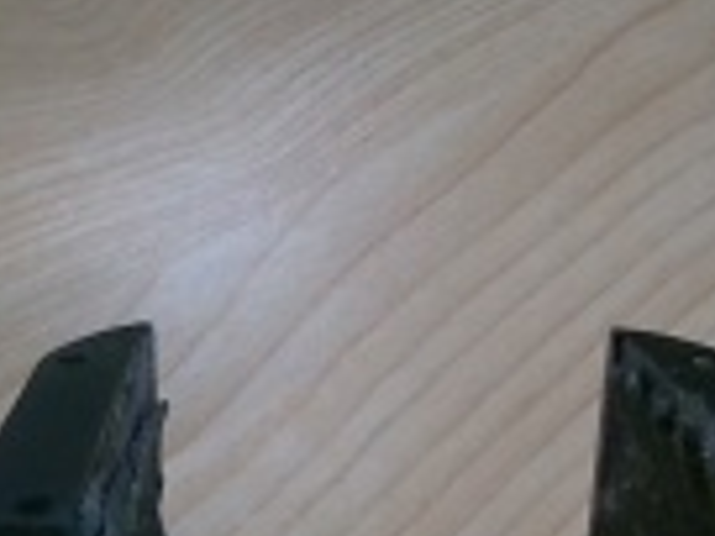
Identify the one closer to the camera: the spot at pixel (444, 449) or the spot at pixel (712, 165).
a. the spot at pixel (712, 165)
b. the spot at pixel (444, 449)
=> b. the spot at pixel (444, 449)
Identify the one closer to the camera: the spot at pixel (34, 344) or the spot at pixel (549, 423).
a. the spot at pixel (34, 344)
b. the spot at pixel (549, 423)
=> a. the spot at pixel (34, 344)
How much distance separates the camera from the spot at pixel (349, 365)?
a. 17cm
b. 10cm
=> a. 17cm
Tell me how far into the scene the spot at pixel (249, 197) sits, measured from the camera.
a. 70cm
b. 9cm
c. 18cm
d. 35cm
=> c. 18cm
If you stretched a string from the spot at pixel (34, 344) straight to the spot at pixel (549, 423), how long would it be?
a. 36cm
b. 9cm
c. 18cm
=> b. 9cm
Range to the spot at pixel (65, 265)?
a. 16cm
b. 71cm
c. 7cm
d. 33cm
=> a. 16cm
